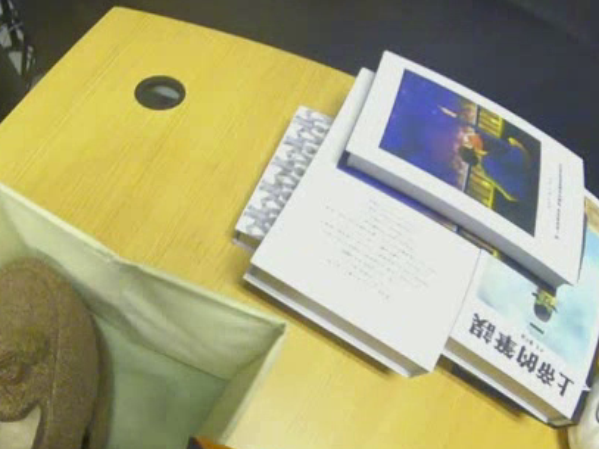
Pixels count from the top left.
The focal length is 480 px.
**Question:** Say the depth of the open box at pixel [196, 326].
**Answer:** 27.7 centimetres

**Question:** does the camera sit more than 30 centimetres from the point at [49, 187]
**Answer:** Yes

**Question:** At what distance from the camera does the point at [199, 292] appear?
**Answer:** 23.1 centimetres

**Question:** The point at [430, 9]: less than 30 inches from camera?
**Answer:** Yes

